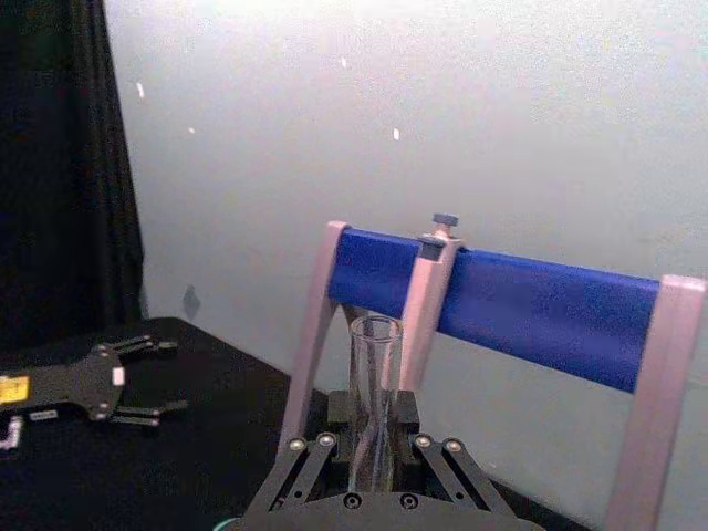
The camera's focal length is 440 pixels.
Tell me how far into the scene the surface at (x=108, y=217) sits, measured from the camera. Close to 937 mm.
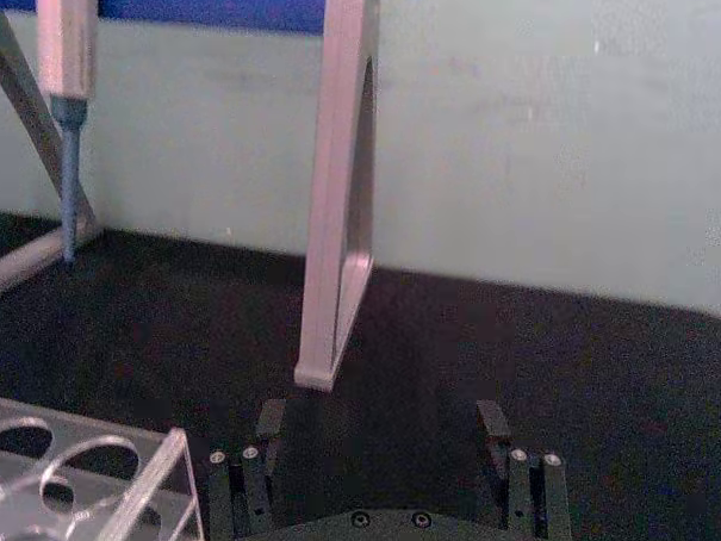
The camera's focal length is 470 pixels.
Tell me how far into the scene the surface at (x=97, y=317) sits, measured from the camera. Close to 356 mm.
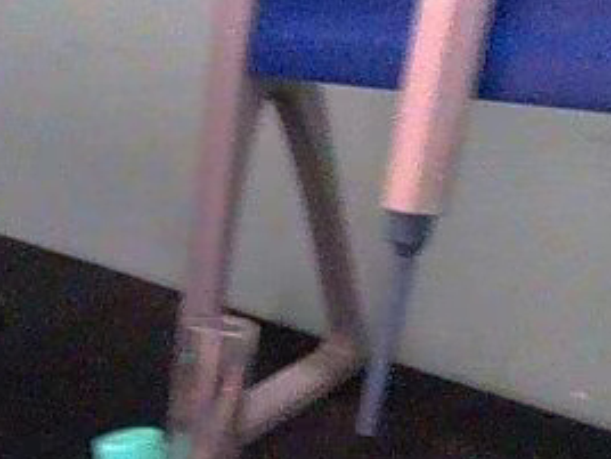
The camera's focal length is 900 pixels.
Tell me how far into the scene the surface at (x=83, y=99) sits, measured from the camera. Close to 733 mm.
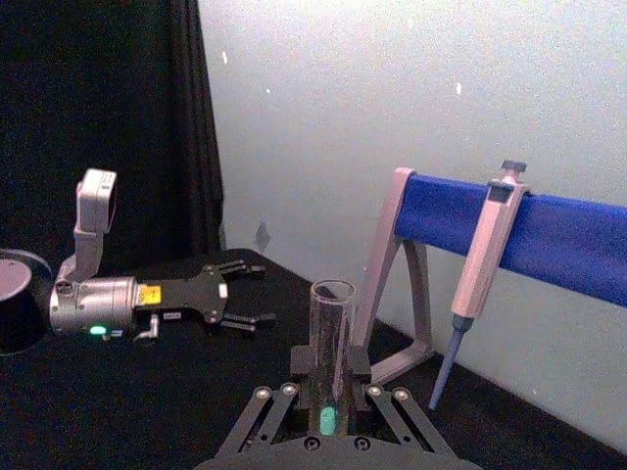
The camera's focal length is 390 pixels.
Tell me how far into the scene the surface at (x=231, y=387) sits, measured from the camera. Close to 484 mm.
